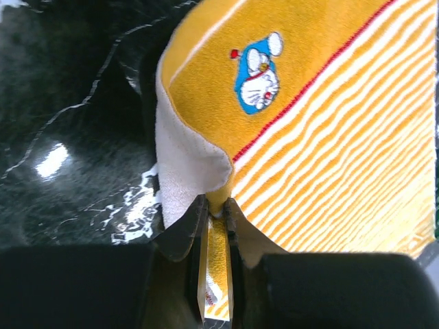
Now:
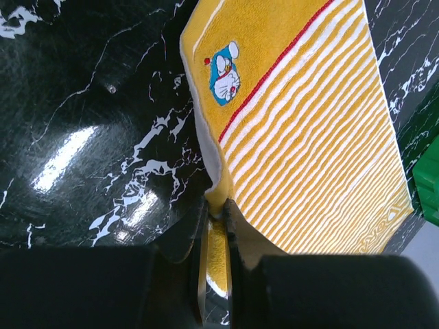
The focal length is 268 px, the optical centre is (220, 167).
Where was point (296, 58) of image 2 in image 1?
[349, 63]
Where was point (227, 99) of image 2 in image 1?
[258, 107]
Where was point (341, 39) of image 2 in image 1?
[404, 43]
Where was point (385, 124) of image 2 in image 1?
[427, 148]
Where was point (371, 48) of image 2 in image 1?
[433, 58]
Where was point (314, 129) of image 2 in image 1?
[353, 150]
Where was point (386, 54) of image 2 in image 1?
out of view
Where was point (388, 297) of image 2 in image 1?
on the gripper
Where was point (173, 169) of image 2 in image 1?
hidden
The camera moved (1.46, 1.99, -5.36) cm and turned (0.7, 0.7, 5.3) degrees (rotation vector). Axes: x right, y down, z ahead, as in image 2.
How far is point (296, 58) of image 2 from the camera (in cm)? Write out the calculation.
Match in image 1: (349, 63)
Lens distortion: small
Without the rotation = (349, 63) rotated by (-0.7, -0.7, -5.3) degrees = (335, 56)
Disparity in x = 335 - 296 = 39 px
Pixels from centre = 335 - 220 = 115 px
Depth = (focal length · move right - pixels from centre · move ahead) / disparity = (268 · 1.46 - 115 · (-5.36)) / 39 = (391.28 - (-616.4)) / 39 = 1007.68 / 39 = 25.8 cm
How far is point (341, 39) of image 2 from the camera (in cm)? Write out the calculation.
Match in image 1: (404, 43)
Lens distortion: small
Without the rotation = (404, 43) rotated by (-0.7, -0.7, -5.3) degrees = (386, 32)
Disparity in x = 386 - 341 = 45 px
Pixels from centre = 386 - 220 = 166 px
Depth = (focal length · move right - pixels from centre · move ahead) / disparity = (268 · 1.46 - 166 · (-5.36)) / 45 = (391.28 - (-889.76)) / 45 = 1281.04 / 45 = 28.5 cm
